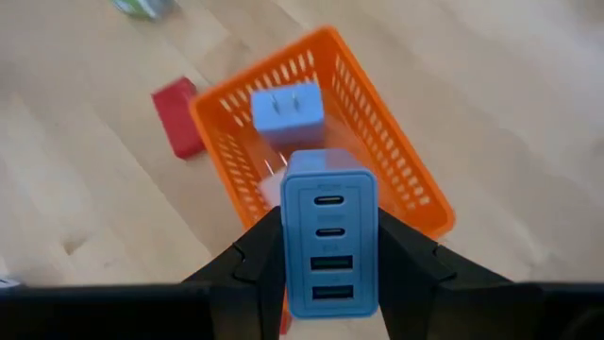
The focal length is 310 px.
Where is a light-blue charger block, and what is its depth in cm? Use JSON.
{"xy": [329, 204], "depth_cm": 8.5}
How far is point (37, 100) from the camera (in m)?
0.290
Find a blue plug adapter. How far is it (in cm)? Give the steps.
Location: (286, 111)
Opposite edges: (253, 119), (323, 111)
Size in the image = sqrt((323 - 253)^2 + (119 - 111)^2) = 70 px
Physical size ≈ 4.5 cm
Depth = focal length * physical size / size in the image = 310 * 4.5 / 70 = 19.9 cm
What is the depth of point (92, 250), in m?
0.254
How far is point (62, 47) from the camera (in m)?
0.298
